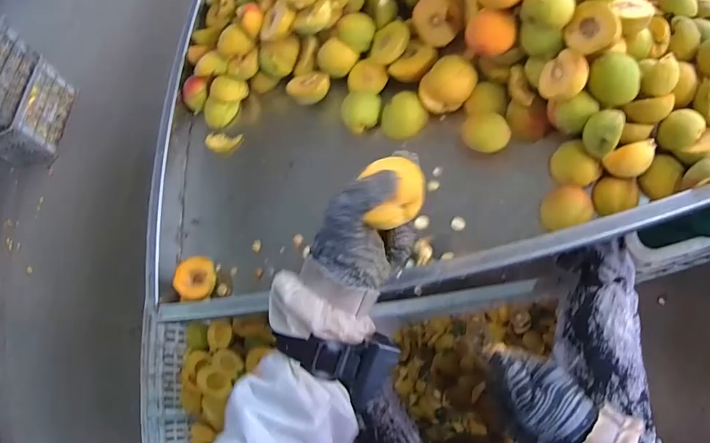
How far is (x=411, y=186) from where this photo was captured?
36.3 centimetres

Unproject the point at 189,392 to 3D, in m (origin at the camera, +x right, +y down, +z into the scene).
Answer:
(-0.343, 0.339, 0.794)

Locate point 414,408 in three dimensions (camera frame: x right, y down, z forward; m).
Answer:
(0.076, 0.304, 0.676)

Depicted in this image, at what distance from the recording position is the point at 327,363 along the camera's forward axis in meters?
0.354

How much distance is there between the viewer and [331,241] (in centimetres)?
35.9

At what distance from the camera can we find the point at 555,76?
0.426 m

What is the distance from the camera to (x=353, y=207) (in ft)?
1.151

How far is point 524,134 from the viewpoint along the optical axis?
0.494 meters

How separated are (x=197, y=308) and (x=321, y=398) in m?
0.302

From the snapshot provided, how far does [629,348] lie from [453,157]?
0.309 m

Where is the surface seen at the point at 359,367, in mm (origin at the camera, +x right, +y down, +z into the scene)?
(-2, 126, 376)

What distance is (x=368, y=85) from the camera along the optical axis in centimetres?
59.4

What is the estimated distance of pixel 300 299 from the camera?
34.8 centimetres

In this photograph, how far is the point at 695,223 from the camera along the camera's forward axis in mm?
498

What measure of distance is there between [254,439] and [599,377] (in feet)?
1.117
